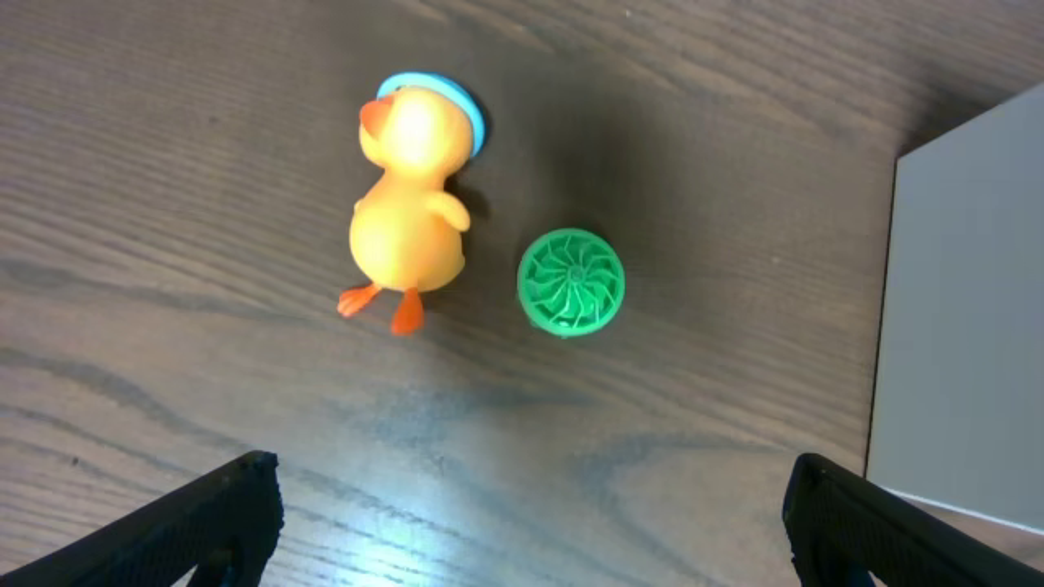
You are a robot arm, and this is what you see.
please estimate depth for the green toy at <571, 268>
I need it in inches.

10 inches

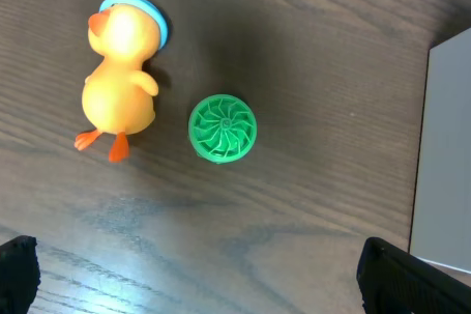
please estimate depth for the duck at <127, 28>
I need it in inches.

9 inches

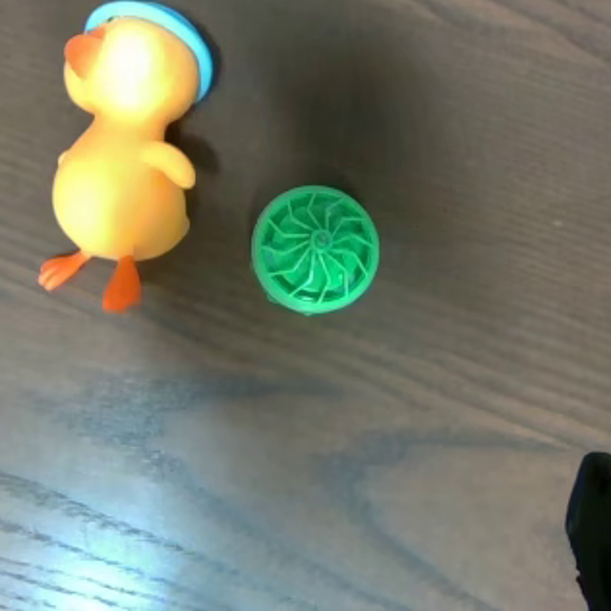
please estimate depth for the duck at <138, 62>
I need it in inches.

9 inches

